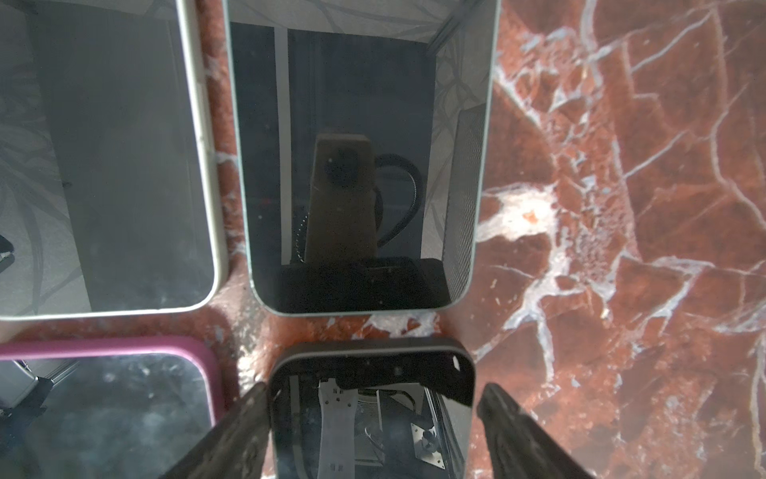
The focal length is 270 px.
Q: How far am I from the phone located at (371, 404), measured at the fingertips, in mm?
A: 4 millimetres
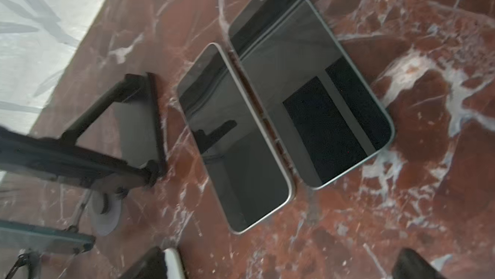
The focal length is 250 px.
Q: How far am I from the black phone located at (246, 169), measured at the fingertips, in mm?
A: 112 millimetres
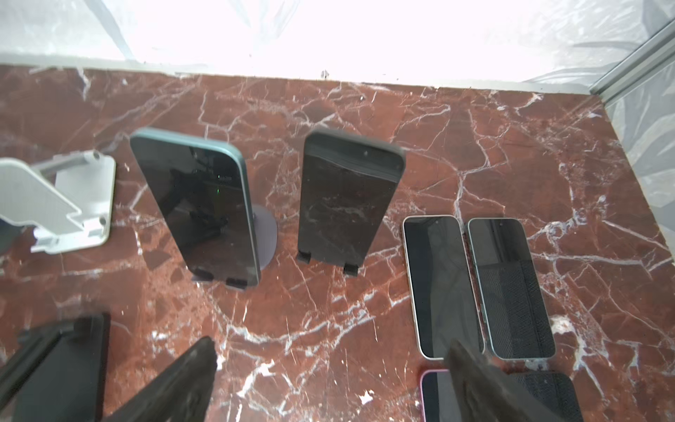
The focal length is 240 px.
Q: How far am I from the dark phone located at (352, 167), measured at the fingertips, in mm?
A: 111 millimetres
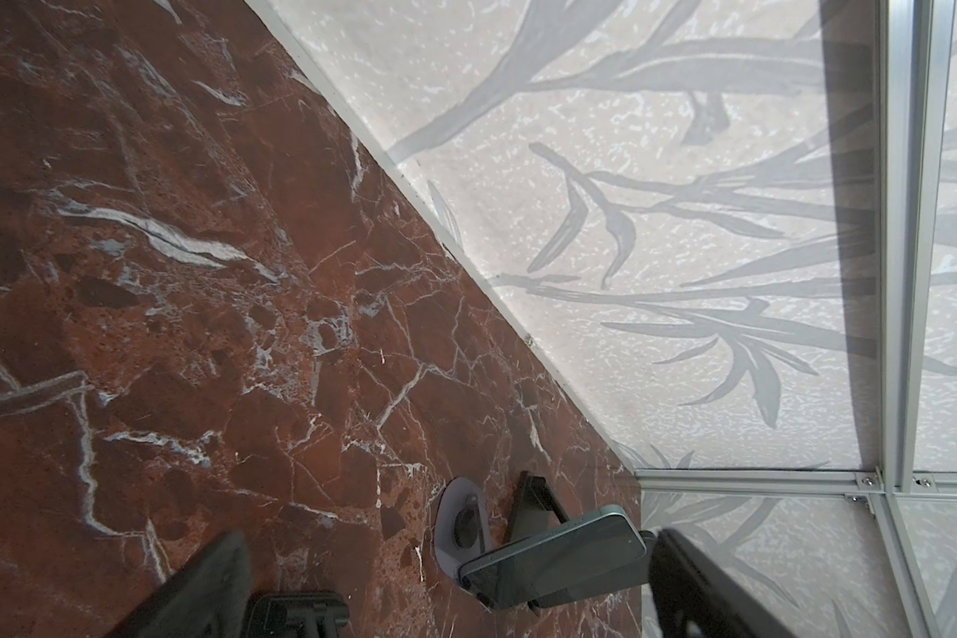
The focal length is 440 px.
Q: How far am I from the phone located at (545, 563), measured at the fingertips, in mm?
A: 317 millimetres
